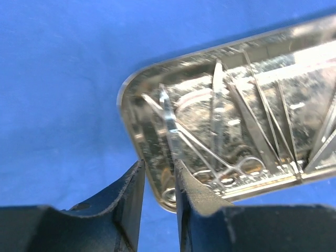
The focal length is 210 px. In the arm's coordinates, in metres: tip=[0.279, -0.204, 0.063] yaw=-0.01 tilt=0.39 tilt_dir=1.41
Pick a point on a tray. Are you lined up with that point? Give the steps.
Tray: at (137, 112)
Going straight down, the gripper lands at: (158, 132)
Gap right in the picture: about -0.017 m
Gap up in the picture: about 0.021 m
Picture right, in the arm's axes = (cos(yaw), sin(yaw)) = (cos(-0.01), sin(-0.01)) = (1.000, -0.010)
Picture up, in the arm's axes = (-sin(yaw), cos(yaw)) = (0.010, 1.000)
Move = gap right * picture right + gap up * picture up = -0.017 * (1.000, -0.010) + 0.021 * (0.010, 1.000) = (-0.017, 0.021) m
Goal = tip + move = (0.279, -0.204) + (-0.017, 0.021) = (0.262, -0.183) m
Distance to move = sqrt((-0.017)^2 + 0.021^2) = 0.027 m
Lined up (within 0.02 m)? 0.027 >= 0.02, so no
